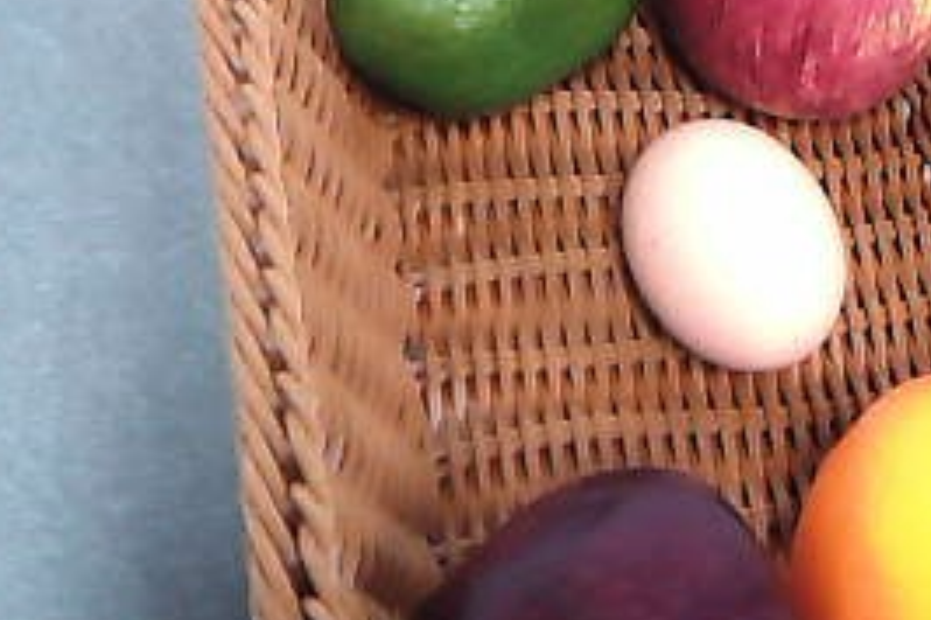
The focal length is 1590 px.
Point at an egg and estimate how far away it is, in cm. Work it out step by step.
Pixel: (736, 253)
Opposite edges: (643, 155), (824, 336)
Size in the image = √((824 − 643)² + (336 − 155)²) = 256 px
Real size ≈ 5.4 cm
Depth = focal length × real size ÷ size in the image = 1590 × 5.4 ÷ 256 = 33.5 cm
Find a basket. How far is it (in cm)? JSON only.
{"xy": [449, 352], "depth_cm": 33.7}
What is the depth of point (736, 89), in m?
0.365
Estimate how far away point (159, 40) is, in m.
0.385
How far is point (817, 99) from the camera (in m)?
0.359
